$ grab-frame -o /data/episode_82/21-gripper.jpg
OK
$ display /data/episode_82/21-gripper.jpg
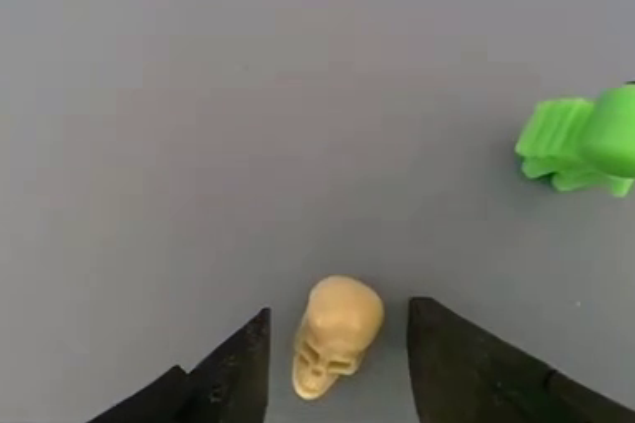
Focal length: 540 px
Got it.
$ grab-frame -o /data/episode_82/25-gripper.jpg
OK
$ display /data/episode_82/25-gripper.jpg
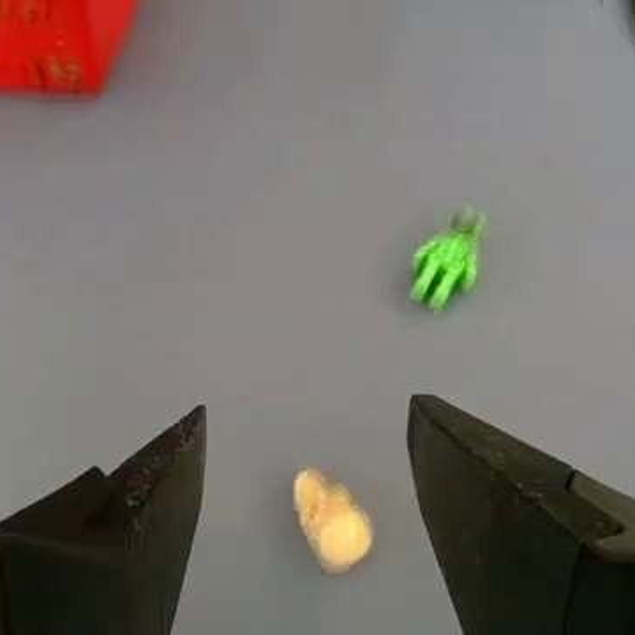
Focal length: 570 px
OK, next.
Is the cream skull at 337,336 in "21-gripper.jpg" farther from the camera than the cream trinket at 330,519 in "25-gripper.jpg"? No
